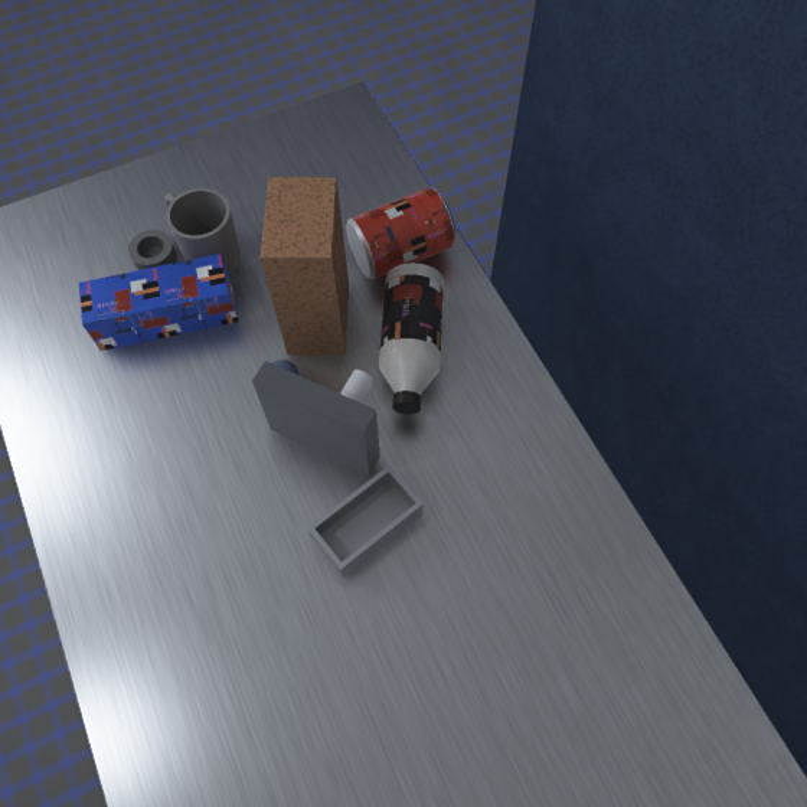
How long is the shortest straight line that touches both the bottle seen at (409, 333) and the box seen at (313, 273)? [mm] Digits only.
40
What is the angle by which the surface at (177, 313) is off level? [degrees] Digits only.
90
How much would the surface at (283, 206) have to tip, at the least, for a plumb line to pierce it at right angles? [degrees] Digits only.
0
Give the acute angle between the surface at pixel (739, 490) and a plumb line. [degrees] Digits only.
0
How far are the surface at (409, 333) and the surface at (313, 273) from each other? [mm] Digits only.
131
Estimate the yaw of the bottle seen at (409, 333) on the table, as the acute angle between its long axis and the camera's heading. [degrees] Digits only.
4
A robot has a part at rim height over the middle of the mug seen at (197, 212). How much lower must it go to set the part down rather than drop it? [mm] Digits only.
77
